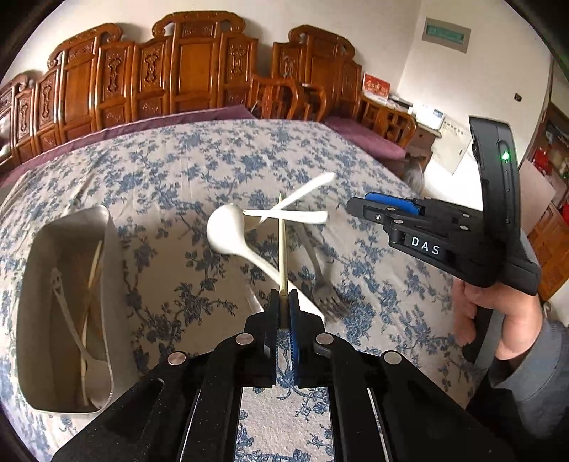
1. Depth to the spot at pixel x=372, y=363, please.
about 69 mm
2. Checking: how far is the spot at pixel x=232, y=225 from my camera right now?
about 209 mm
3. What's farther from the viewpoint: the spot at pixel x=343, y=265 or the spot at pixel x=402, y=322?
the spot at pixel x=343, y=265
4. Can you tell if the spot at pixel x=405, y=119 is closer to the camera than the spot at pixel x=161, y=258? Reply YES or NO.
NO
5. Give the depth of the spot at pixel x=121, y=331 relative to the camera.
about 130 mm
